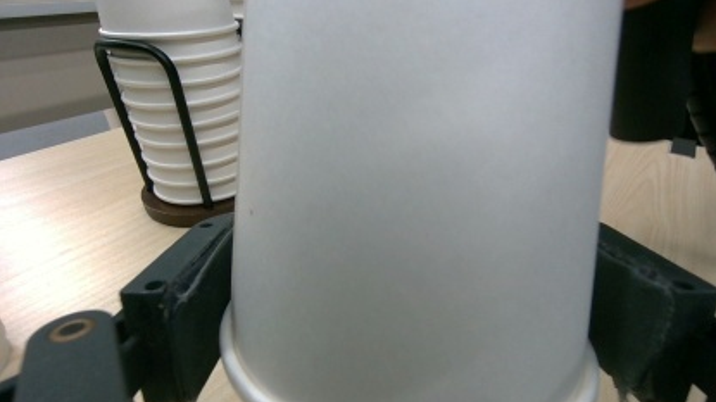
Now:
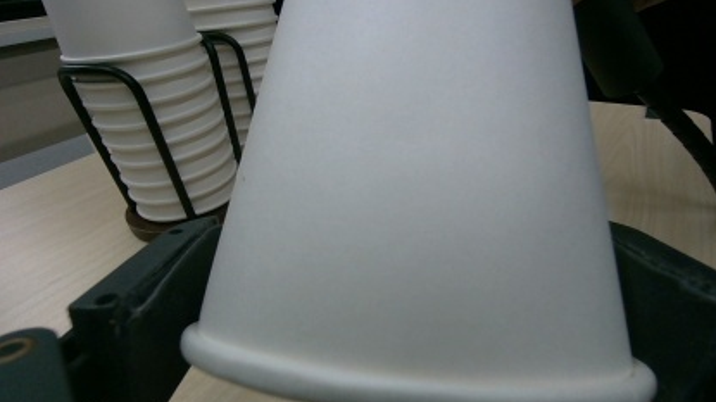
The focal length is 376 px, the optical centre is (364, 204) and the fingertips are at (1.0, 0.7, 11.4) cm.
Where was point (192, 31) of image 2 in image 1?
[230, 18]
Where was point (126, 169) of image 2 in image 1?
[149, 148]
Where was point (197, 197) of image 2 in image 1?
[215, 183]
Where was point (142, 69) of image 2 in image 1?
[178, 50]
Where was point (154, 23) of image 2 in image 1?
[195, 5]
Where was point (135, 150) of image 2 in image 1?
[160, 130]
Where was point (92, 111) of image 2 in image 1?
[122, 86]
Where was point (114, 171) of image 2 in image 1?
[136, 149]
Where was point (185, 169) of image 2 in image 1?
[207, 154]
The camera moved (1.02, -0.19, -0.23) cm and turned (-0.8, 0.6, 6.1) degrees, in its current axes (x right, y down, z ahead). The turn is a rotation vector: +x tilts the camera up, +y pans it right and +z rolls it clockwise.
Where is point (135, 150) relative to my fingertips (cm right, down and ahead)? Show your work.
Match in image 1: (160, 130)
Lens distortion: small, but the point shifts too little to triangulate reliably
Depth: about 25.0 cm
Right of the camera: about -15.4 cm
Down from the camera: about -3.6 cm
From the fingertips = (right, down, depth) - fingertips = (-15.4, -3.6, 25.0) - (1.0, 0.7, 11.4) = (-16.4, -4.3, 13.6) cm
Would closing now pinch that exact spot? no
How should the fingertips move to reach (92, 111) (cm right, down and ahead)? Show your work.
Match in image 1: (122, 86)
Lens distortion: small, but the point shifts too little to triangulate reliably
Depth: about 24.5 cm
Right of the camera: about -17.9 cm
Down from the camera: about -6.1 cm
From the fingertips = (right, down, depth) - fingertips = (-17.9, -6.1, 24.5) - (1.0, 0.7, 11.4) = (-18.9, -6.8, 13.1) cm
Would closing now pinch that exact spot? no
